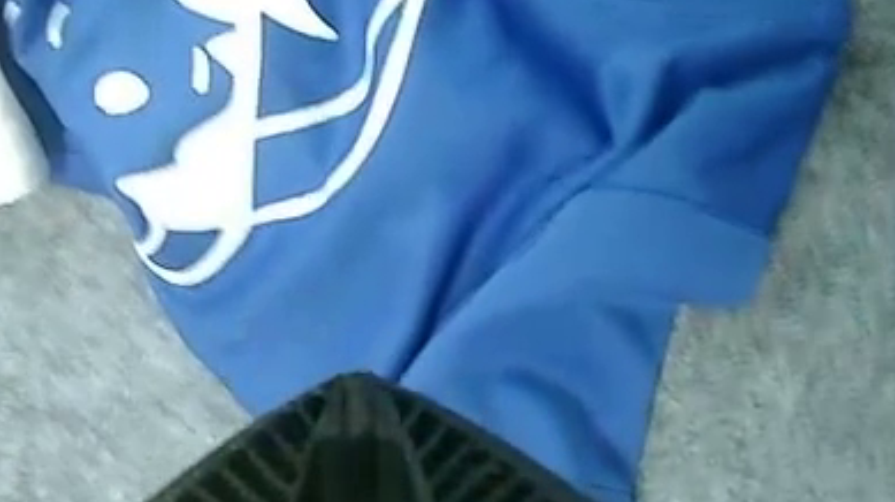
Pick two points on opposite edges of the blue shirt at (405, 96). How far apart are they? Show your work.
Actual span ≈ 18.0 cm
Endpoints: (24, 96), (824, 96)
Apparent span = 824 - 24 = 800 px
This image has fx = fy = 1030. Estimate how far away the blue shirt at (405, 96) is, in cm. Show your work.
Depth = focal length * actual span / apparent span = 1030 * 18.0 / 800 = 23.2 cm
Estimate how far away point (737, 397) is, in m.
0.24
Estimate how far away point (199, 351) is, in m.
0.25
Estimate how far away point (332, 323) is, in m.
0.24
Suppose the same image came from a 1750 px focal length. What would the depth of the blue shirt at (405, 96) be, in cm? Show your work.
Depth = focal length * actual span / apparent span = 1750 * 18.0 / 800 = 39.4 cm
